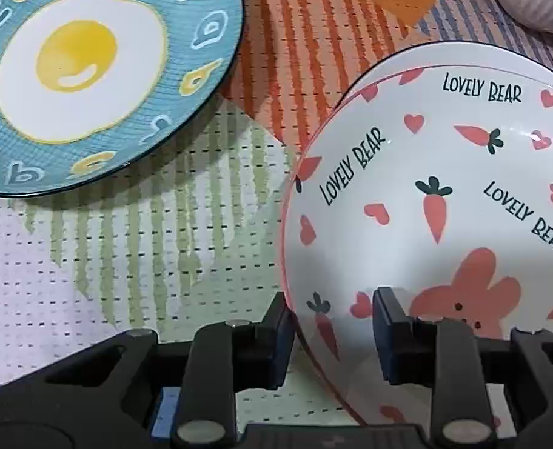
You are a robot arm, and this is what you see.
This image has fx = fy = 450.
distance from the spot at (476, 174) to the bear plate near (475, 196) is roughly 0.4in
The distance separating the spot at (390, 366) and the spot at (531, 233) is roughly 4.9in.
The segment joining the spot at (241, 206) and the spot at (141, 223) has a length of 2.0in.
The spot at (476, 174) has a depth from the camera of 7.5in.
